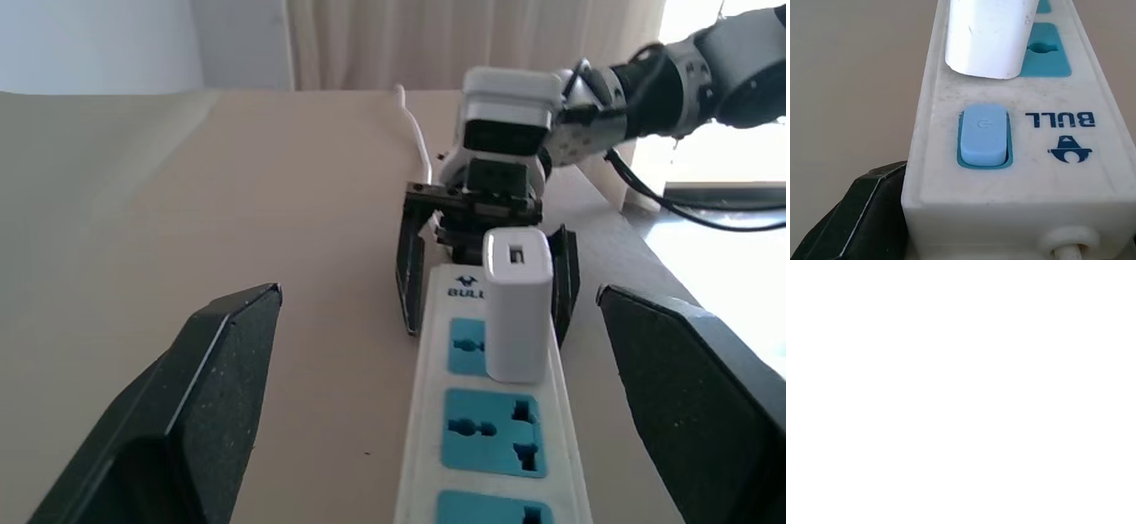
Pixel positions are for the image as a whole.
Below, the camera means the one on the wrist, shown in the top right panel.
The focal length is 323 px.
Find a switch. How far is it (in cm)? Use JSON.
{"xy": [983, 135], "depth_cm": 7.7}
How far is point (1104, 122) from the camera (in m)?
0.085
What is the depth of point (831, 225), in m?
0.062
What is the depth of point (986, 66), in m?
0.091
